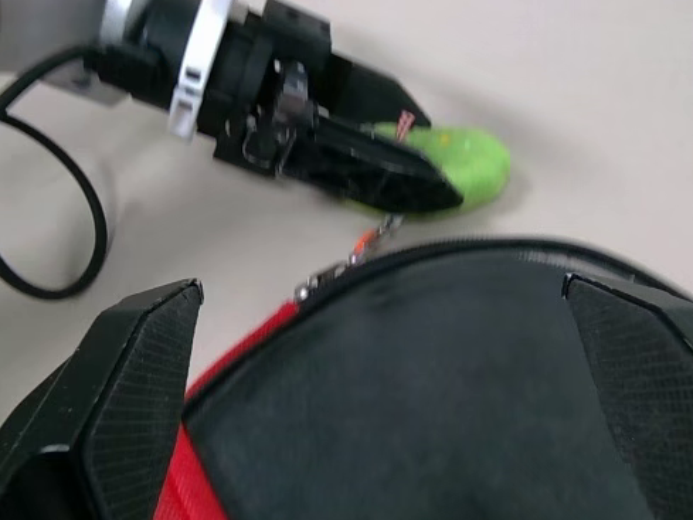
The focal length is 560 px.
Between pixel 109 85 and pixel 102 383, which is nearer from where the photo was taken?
pixel 102 383

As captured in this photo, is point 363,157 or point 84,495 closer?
point 84,495

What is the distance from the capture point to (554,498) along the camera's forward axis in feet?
0.54

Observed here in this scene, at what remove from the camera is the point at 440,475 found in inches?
6.67

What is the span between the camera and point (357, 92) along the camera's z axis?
0.25 meters

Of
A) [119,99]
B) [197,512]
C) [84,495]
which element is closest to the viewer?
[84,495]

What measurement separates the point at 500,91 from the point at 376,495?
22.0 centimetres

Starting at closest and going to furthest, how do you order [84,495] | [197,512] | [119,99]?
[84,495] < [197,512] < [119,99]

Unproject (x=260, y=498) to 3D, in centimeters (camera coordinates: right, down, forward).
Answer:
(-2.6, 7.0, 16.5)

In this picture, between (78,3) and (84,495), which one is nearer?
(84,495)

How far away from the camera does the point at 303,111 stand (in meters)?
0.21

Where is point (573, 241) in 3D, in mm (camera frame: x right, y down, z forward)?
(92, -8, 231)

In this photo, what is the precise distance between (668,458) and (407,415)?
10.8 centimetres

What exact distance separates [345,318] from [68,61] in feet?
0.45

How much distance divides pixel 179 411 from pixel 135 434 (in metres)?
0.02

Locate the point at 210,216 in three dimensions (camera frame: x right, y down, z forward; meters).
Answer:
(-0.063, -0.020, 0.254)

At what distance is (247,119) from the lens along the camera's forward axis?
8.24 inches

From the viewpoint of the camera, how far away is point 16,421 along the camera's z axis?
0.201 ft

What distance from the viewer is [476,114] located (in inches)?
11.33

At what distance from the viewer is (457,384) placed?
0.18 m

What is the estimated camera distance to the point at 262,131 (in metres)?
0.21

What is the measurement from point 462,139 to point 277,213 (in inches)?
3.49

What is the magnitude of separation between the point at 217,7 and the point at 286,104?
40 mm
